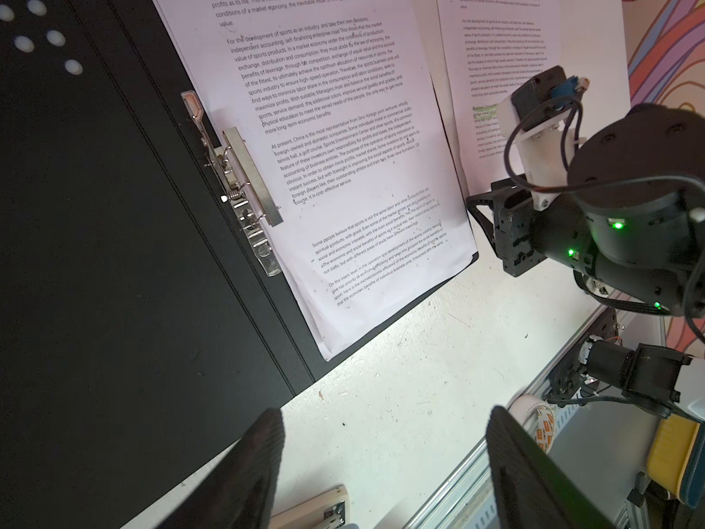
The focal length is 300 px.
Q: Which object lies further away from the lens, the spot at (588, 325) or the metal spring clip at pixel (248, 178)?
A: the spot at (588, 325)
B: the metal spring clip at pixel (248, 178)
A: A
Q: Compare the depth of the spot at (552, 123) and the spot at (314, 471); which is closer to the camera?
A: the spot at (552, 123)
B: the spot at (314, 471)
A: A
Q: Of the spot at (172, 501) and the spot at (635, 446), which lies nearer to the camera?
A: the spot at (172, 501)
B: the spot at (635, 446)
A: A
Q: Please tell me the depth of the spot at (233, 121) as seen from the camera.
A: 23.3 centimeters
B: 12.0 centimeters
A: A
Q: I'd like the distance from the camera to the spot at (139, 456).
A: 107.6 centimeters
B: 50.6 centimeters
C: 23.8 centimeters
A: C
